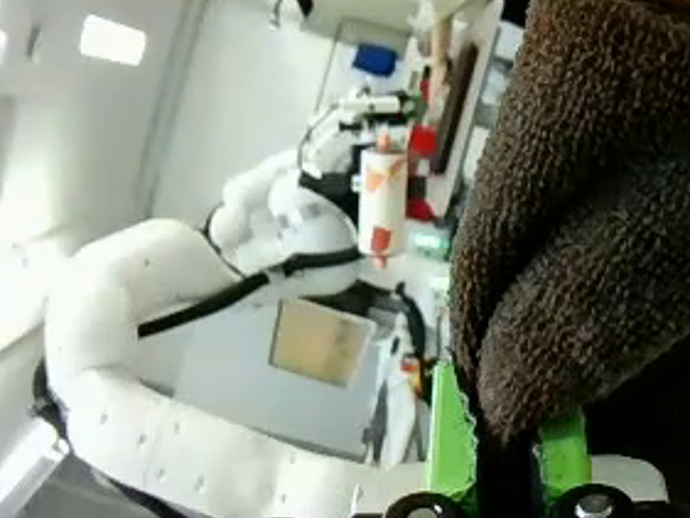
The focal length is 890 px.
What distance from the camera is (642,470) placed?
0.115 meters

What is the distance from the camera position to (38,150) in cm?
379.1

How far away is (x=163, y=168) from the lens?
218.56 inches

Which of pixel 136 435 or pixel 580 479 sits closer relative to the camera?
pixel 580 479

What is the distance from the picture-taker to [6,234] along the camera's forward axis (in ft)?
12.059

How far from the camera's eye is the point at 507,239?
12.1 cm

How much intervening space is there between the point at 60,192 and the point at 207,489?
138.55 inches

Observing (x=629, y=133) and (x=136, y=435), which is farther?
(x=136, y=435)

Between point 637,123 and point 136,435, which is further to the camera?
point 136,435

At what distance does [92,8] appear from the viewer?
12.990ft

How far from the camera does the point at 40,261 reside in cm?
413.3

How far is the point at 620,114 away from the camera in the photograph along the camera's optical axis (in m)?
0.108

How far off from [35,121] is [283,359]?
1478mm

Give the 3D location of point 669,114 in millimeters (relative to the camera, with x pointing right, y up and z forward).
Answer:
(40, 18, 105)

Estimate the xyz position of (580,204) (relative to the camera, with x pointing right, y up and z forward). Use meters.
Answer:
(0.031, 0.007, 0.114)

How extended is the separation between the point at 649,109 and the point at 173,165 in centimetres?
558.7

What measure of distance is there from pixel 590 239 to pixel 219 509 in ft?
2.974

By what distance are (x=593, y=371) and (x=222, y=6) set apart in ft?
18.674

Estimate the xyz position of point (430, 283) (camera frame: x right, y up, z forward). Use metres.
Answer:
(0.235, -0.069, 2.475)

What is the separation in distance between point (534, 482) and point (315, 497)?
2.845ft

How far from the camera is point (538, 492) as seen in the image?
115 millimetres
